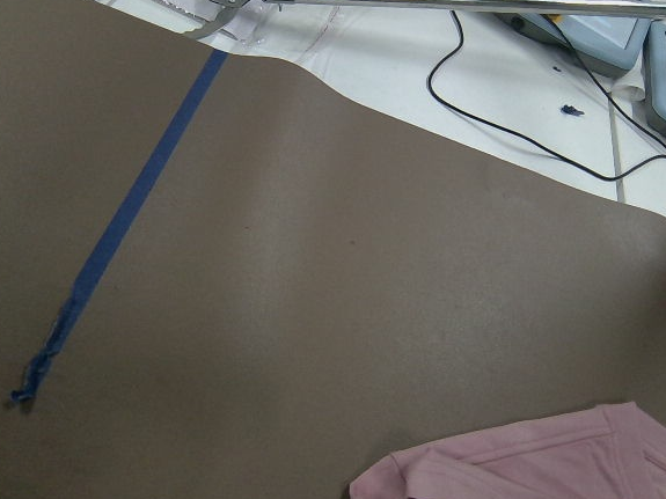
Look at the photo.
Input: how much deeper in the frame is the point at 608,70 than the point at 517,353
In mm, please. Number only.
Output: 368
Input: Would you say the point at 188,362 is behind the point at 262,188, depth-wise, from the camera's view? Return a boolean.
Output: false
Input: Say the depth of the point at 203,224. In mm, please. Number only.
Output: 293
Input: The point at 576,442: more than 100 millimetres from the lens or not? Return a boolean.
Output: true
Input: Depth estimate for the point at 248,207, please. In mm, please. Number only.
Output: 307
